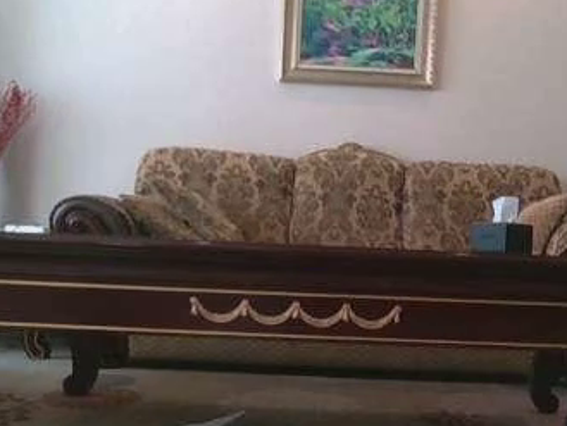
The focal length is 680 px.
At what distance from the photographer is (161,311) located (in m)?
1.420

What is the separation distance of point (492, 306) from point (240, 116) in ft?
7.570

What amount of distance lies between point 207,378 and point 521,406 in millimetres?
1094

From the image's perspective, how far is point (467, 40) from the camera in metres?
3.348

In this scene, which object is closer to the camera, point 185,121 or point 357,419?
point 357,419

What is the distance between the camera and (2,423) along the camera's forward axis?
1.776 metres

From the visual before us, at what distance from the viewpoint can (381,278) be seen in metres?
1.367

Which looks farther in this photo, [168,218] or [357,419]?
[168,218]

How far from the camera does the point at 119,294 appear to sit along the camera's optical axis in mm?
1430

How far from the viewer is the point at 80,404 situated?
2.003 m

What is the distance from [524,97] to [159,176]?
5.933 ft

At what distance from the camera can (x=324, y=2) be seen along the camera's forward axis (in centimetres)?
342.9

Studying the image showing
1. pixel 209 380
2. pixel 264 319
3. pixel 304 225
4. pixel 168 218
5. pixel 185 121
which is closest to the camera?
pixel 264 319

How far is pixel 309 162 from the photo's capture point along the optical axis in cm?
318.0

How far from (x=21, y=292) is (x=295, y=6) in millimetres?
2395

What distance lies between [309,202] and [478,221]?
765 millimetres

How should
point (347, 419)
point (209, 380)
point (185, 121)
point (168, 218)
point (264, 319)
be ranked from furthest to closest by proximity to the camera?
1. point (185, 121)
2. point (168, 218)
3. point (209, 380)
4. point (347, 419)
5. point (264, 319)

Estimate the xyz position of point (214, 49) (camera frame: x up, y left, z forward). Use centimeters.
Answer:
(80.3, 32.8, 348.8)

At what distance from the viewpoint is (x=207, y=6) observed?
3504 mm

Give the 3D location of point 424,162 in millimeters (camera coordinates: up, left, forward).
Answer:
(232, -662, 3124)

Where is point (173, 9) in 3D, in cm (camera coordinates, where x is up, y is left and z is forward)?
(99.8, 53.0, 352.2)

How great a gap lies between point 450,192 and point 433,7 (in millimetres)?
985

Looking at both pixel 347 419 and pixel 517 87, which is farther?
pixel 517 87
